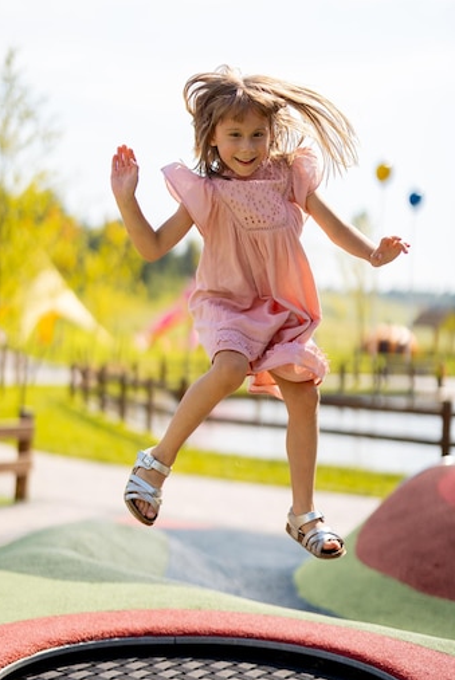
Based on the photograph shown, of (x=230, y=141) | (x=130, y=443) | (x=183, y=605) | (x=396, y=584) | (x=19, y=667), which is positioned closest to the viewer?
(x=230, y=141)

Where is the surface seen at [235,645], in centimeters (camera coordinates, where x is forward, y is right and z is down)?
(462, 4, 134)

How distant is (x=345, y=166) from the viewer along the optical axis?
11.9ft

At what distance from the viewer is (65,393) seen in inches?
910

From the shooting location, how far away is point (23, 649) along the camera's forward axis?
435 centimetres

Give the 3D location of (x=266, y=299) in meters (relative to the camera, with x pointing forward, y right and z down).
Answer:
(3.59, 0.13, -0.14)

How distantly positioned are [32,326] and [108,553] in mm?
20227

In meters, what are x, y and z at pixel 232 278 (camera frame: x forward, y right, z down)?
(3.55, 0.02, -0.21)

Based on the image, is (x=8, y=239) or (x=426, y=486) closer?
(x=426, y=486)

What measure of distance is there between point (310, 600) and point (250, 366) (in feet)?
13.6

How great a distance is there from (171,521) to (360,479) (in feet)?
16.9

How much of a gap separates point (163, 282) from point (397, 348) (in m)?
18.0

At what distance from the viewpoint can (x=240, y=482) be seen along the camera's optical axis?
14.1 metres

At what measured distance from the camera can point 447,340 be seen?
29.5 metres

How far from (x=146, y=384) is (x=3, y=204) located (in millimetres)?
4235

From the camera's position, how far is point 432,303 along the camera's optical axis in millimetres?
29314

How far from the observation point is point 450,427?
441 inches

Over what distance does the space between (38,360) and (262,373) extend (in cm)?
2642

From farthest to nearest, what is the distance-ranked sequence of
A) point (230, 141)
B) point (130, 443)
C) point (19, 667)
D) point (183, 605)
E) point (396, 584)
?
point (130, 443) → point (396, 584) → point (183, 605) → point (19, 667) → point (230, 141)

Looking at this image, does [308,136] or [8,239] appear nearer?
[308,136]

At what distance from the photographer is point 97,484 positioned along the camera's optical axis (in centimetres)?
1309

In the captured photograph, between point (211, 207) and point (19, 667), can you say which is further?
point (19, 667)

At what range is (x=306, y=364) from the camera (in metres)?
3.50
